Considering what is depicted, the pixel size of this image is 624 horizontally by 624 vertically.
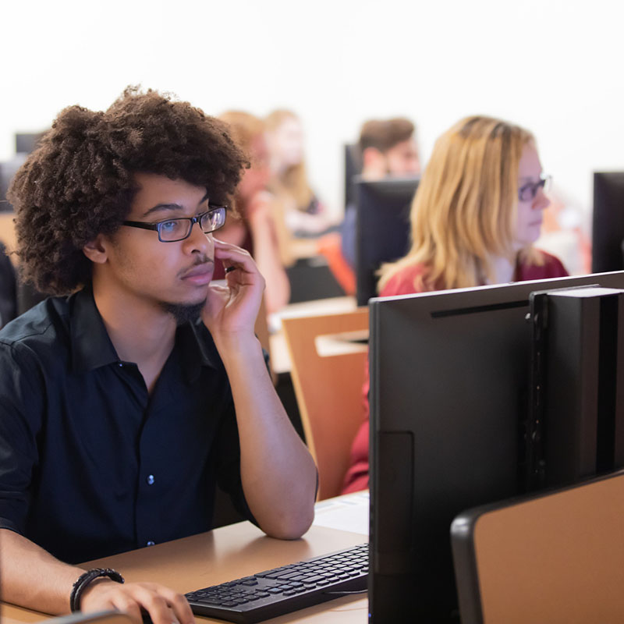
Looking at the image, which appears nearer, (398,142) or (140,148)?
(140,148)

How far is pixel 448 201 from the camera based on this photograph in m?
2.37

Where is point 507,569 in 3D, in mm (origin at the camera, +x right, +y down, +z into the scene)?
(177, 233, 858)

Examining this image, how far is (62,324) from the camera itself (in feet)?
4.78

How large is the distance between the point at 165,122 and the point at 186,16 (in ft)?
14.9

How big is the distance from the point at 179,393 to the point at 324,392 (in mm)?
611

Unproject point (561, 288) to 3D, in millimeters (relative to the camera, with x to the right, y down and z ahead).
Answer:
(276, -25, 1052)

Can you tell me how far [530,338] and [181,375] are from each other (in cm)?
69

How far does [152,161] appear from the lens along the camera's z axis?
58.2 inches

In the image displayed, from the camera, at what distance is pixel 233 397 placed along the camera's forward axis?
4.92 feet

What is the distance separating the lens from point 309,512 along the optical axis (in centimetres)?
145

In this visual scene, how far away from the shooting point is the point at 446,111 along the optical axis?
6043 mm

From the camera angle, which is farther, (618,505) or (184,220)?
(184,220)

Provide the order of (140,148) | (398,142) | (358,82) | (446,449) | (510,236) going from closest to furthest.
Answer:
1. (446,449)
2. (140,148)
3. (510,236)
4. (398,142)
5. (358,82)

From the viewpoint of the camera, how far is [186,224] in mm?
1482

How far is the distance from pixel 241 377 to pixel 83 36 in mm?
4404

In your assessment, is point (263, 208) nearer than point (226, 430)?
No

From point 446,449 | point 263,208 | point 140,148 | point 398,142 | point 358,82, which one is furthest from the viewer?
point 358,82

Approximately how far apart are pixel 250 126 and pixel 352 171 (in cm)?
114

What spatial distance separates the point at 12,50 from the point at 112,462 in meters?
4.28

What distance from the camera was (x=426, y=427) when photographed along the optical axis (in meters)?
0.93

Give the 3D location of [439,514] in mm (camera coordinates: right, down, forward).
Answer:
(128, 203, 950)

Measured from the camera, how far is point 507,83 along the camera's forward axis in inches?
222
